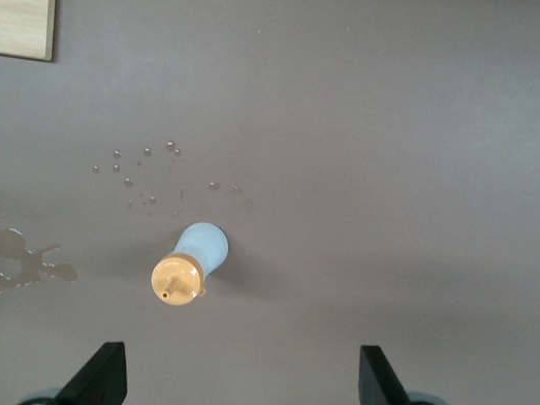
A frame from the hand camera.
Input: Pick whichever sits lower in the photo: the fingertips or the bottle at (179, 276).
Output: The fingertips.
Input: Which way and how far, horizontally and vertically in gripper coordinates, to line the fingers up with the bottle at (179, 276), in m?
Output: Left: 0.086m, then down: 0.043m.
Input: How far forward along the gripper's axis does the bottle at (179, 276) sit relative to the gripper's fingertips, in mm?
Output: 261mm.
